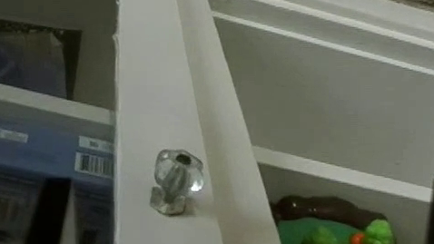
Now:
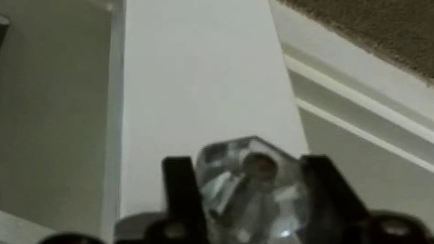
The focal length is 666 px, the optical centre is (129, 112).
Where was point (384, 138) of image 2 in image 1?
[433, 68]
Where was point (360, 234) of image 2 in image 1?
on the gripper
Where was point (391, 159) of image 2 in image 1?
out of view
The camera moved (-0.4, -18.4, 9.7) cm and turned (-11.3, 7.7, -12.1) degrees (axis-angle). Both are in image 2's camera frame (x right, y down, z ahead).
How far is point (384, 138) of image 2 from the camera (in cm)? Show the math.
In image 1: (433, 68)
Lens distortion: small
Without the rotation = (433, 68) rotated by (11.3, -7.7, 12.1) degrees = (352, -6)
Shift in y = -6 − 138 = -144 px
Pixels from centre = -6 − 112 = -118 px
Depth = (focal length × move down − pixels from centre × move ahead) ÷ shift = (666 × (-18.4) − (-118) × 9.7) ÷ (-144) = (-12254.4 − (-1144.6)) ÷ (-144) = -11109.8 ÷ (-144) = 77.2 cm
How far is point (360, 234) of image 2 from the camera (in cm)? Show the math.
In image 1: it moves with the camera, so can't triangulate
Depth by eye ≈ 12.9 cm
